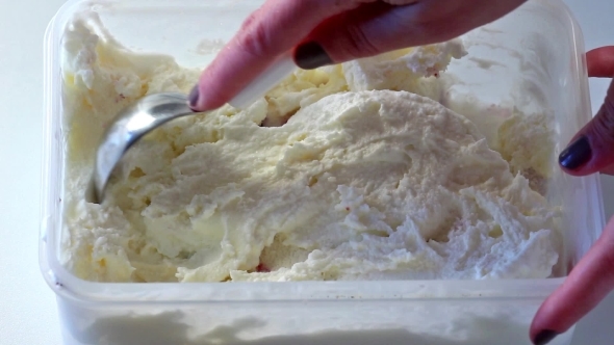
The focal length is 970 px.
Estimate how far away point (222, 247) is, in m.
0.370
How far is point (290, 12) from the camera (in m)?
0.305
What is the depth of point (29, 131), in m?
0.438
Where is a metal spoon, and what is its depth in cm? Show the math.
Location: (162, 114)
Edge pixels: (96, 156), (291, 58)
Apparent span = sqrt((291 - 96)^2 + (156 - 58)^2) = 218 px
Physical span: about 8.5 cm
Depth = focal length * physical span / apparent span = 970 * 8.5 / 218 = 37.8 cm
